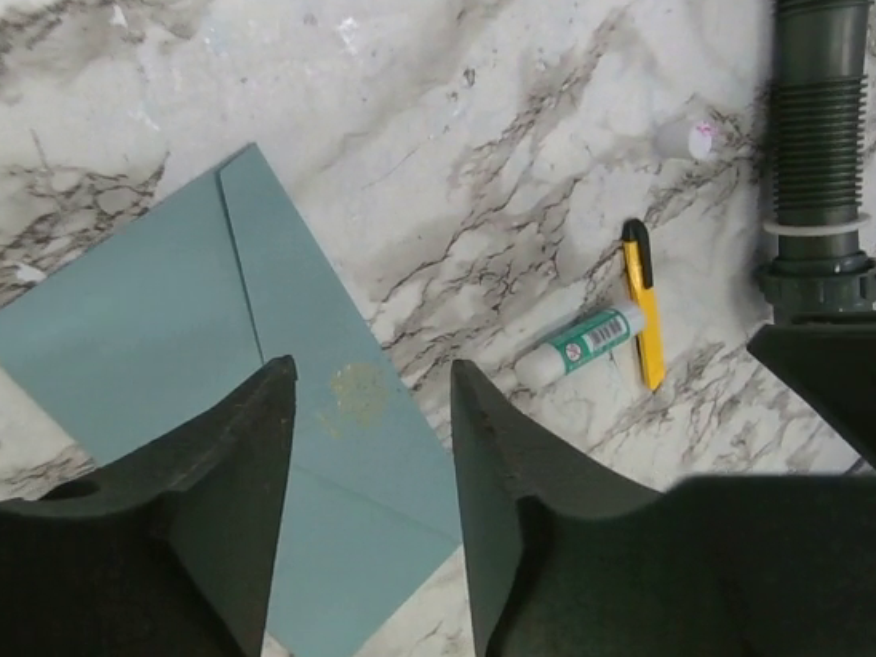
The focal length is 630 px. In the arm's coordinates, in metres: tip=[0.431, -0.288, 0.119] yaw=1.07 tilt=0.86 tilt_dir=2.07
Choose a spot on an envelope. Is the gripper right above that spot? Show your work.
Envelope: pixel (219, 285)
Going straight down, the gripper lands at: (237, 301)
Offset right in the picture: about -0.006 m
Offset up in the picture: about 0.007 m
Picture right, in the arm's axes = (cos(yaw), sin(yaw)) = (cos(1.07), sin(1.07)) = (0.480, 0.877)
Picture up, in the arm's axes = (-sin(yaw), cos(yaw)) = (-0.877, 0.480)
Move = offset right * picture right + offset up * picture up = -0.006 * (0.480, 0.877) + 0.007 * (-0.877, 0.480) = (-0.009, -0.002) m
Target = tip + move = (0.431, -0.288) + (-0.009, -0.002) = (0.422, -0.290) m
Length of the move = sqrt((-0.009)^2 + (-0.002)^2) = 0.009 m
Lined up (within 0.02 m)? 0.009 < 0.02, so yes
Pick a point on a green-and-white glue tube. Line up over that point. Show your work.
Green-and-white glue tube: pixel (581, 342)
Going straight down, the gripper lands at: (237, 301)
Offset right in the picture: about 0.168 m
Offset up in the picture: about -0.036 m
Picture right, in the arm's axes = (cos(yaw), sin(yaw)) = (cos(1.07), sin(1.07)) = (0.480, 0.877)
Picture up, in the arm's axes = (-sin(yaw), cos(yaw)) = (-0.877, 0.480)
Move = offset right * picture right + offset up * picture up = 0.168 * (0.480, 0.877) + (-0.036) * (-0.877, 0.480) = (0.112, 0.130) m
Target = tip + move = (0.431, -0.288) + (0.112, 0.130) = (0.543, -0.158) m
Length of the move = sqrt(0.112^2 + 0.130^2) = 0.172 m
Lined up to begin with (within 0.02 m)? 0.172 >= 0.02, so no
